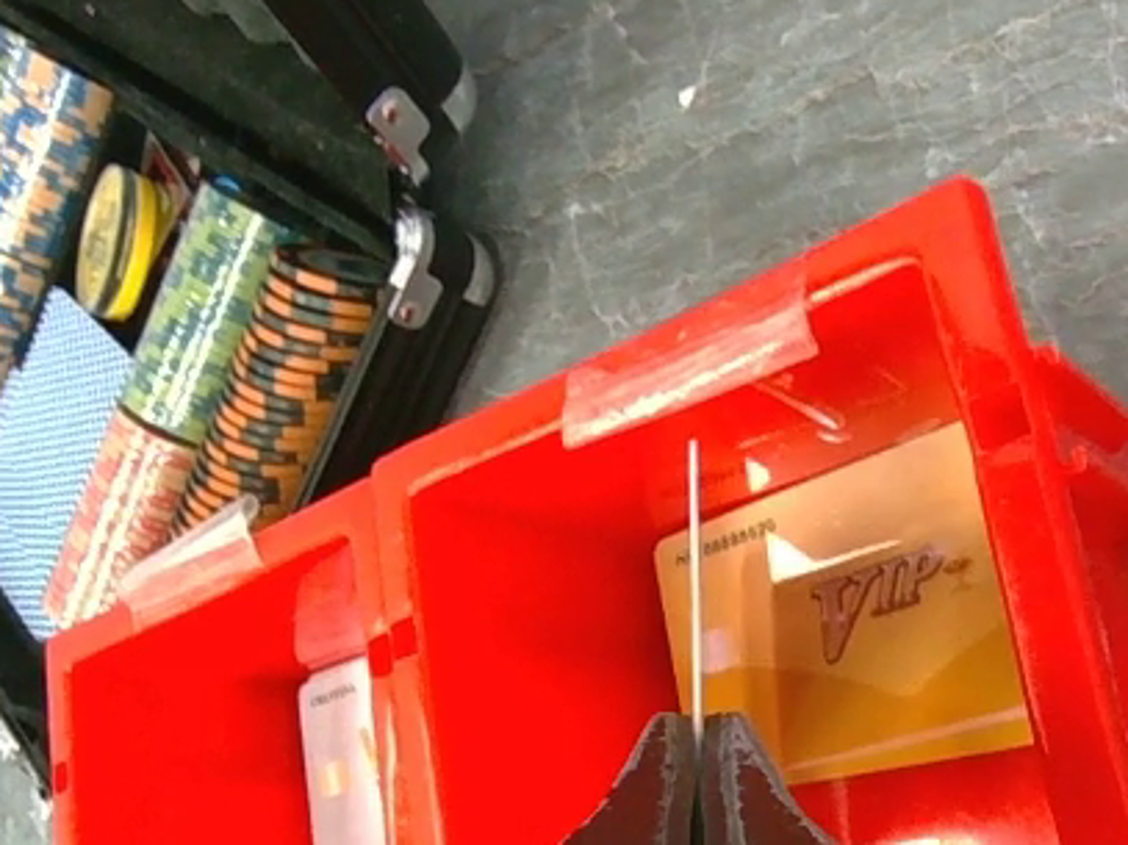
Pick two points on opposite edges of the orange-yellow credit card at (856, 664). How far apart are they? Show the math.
Physical size ≈ 5.6 cm
Opposite edges: (815, 478), (879, 767)
Apparent size = sqrt((879 - 815)^2 + (767 - 478)^2) = 296 px
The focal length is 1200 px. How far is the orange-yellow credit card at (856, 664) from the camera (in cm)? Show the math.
Distance from the camera = focal length * physical size / apparent size = 1200 * 5.6 / 296 = 22.7 cm
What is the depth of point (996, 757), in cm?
22.6
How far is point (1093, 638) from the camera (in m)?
0.14
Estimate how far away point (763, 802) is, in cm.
10.9
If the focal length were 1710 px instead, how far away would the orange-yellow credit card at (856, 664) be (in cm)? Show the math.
Distance from the camera = focal length * physical size / apparent size = 1710 * 5.6 / 296 = 32.4 cm
